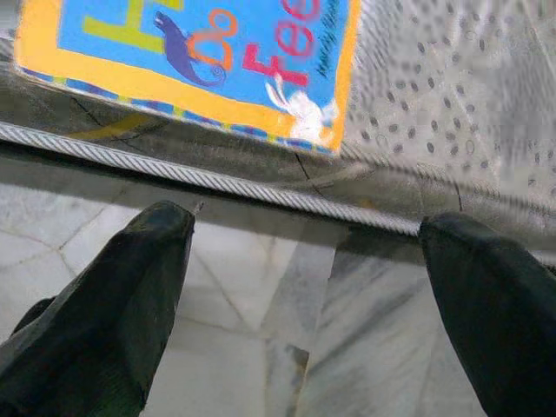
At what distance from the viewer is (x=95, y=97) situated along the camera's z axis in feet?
0.56

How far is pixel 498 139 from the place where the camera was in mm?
259

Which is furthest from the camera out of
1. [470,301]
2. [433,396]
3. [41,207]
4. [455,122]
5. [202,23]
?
[433,396]

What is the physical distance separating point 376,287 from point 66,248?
565 mm

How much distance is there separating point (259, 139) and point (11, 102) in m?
0.14

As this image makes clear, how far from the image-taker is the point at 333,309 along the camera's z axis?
686mm

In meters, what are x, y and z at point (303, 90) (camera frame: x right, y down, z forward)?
(0.014, -0.066, 0.203)

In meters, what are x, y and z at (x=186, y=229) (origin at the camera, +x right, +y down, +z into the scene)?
(-0.024, 0.006, 0.090)

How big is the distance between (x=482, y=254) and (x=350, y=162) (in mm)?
164

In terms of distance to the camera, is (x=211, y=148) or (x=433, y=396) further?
(x=433, y=396)

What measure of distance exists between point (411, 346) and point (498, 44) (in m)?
0.65

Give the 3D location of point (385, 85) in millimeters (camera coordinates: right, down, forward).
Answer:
(69, -79, 231)

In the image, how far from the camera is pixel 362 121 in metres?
0.23

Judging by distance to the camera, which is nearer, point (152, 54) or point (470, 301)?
point (470, 301)

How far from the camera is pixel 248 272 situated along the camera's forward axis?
2.075 feet

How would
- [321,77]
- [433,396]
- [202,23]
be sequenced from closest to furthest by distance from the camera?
[202,23], [321,77], [433,396]

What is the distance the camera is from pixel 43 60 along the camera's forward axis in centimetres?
15.8

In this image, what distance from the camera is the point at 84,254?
556 mm

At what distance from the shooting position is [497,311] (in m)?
0.07

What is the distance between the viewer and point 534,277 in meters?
0.06

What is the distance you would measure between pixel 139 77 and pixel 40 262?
1.633 feet

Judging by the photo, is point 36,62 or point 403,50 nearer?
point 36,62

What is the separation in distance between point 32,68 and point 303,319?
59.5cm
